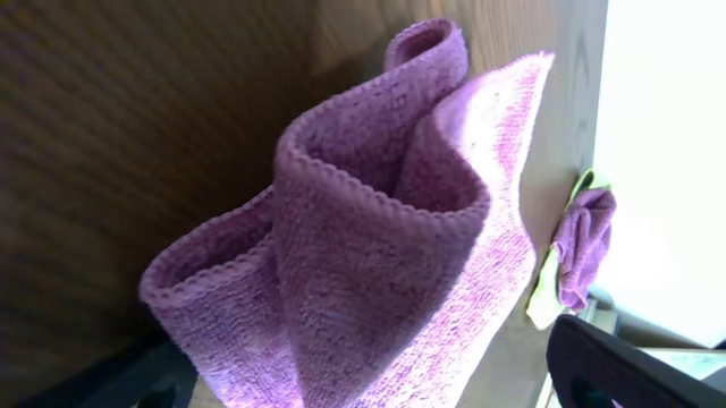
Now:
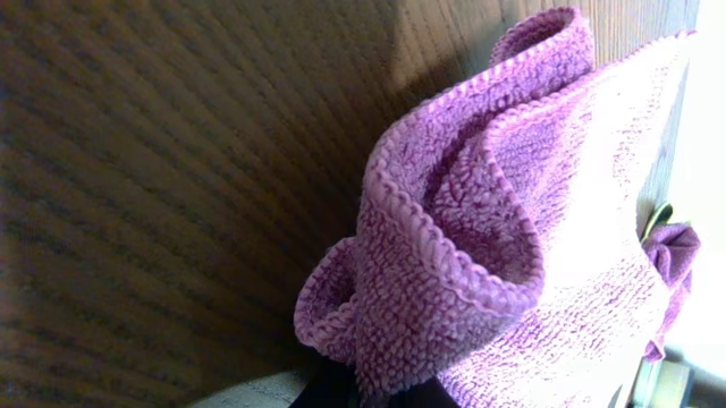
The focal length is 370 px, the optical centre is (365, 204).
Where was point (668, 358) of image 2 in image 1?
[600, 307]
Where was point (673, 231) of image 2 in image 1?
[594, 195]
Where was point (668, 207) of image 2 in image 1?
[590, 174]
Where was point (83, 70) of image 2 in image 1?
out of view
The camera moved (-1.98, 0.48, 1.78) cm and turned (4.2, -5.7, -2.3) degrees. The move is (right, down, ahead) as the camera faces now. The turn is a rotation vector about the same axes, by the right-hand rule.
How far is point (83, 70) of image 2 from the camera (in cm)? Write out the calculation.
Same point in image 1: out of view, so can't triangulate
Depth by eye ~ 4.7 cm
